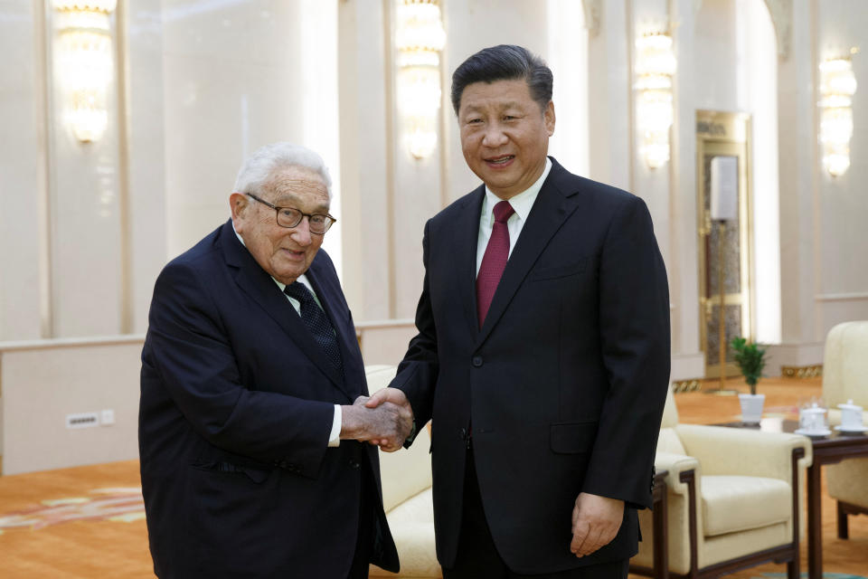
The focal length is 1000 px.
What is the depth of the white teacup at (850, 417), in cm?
485.2
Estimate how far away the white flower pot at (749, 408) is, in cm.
501.2
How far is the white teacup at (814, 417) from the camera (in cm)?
474.2
